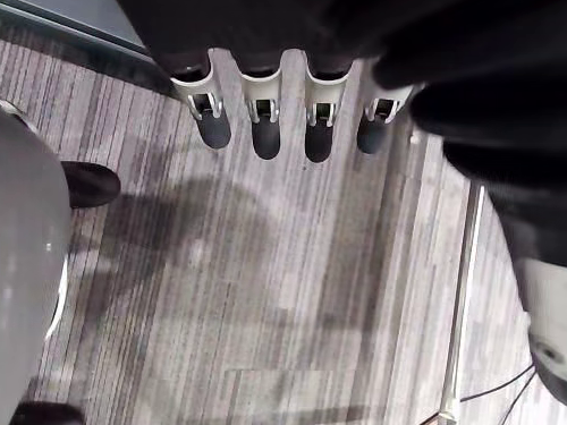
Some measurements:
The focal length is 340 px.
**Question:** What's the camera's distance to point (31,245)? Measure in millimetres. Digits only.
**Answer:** 162

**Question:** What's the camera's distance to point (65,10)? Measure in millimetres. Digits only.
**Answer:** 426

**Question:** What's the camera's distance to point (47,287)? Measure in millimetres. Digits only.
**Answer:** 179

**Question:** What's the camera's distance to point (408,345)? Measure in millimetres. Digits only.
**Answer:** 799

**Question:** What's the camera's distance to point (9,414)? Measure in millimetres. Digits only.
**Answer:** 173

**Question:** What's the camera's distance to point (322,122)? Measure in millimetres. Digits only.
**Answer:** 154

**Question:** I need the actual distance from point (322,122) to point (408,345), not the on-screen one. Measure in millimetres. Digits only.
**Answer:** 792

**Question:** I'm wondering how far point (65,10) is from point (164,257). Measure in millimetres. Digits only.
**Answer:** 354

